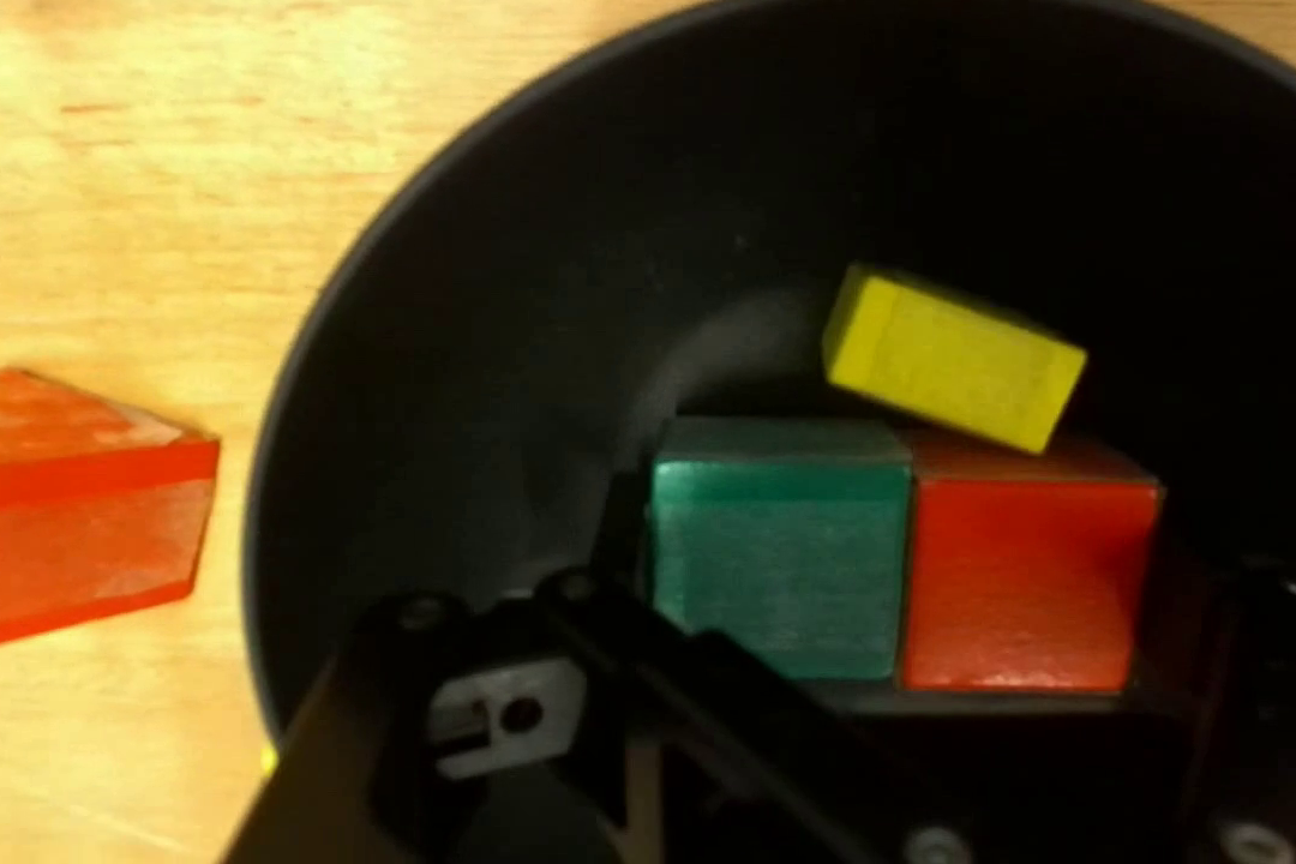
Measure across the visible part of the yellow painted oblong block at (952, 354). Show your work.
Real size ~ 1.9 cm
Edges: (930, 420), (970, 305)
Size in the image = sqrt((970 - 930)**2 + (420 - 305)**2) = 122 px
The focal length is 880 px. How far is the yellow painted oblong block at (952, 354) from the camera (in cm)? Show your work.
Depth = focal length * real size / size in the image = 880 * 1.9 / 122 = 13.7 cm
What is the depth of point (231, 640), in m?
0.201
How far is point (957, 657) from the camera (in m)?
0.145
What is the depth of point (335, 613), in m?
0.136
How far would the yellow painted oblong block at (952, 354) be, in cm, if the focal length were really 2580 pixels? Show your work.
Depth = focal length * real size / size in the image = 2580 * 1.9 / 122 = 40.2 cm
